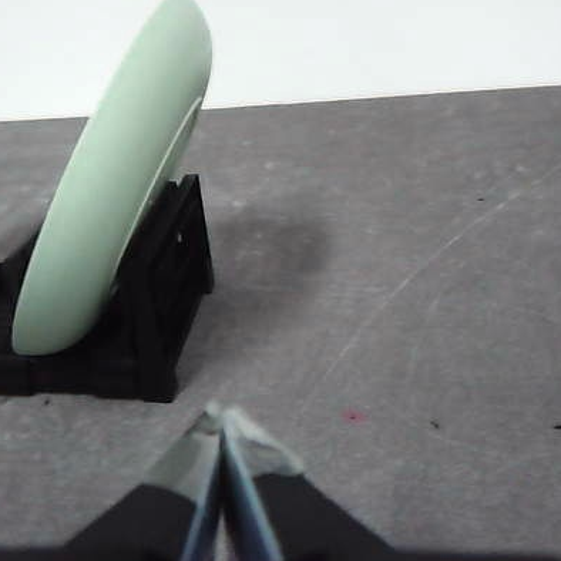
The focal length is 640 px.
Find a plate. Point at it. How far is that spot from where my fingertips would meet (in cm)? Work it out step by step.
Where the fingertips would meet: at (222, 425), depth ≈ 13.4 cm
Plate: at (131, 145), depth ≈ 24.5 cm
Ahead = object depth - fingertip depth = 24.5 - 13.4 = 11.1 cm
Right of the fingertips ≈ -3.5 cm
Down from the fingertips ≈ -8.5 cm
Total distance = sqrt(ahead^2 + right^2 + down^2) = sqrt(11.1^2 + (-3.5)^2 + (-8.5)^2) = 14.4 cm
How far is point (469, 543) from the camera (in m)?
0.243
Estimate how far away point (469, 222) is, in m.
0.453
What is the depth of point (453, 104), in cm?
66.4
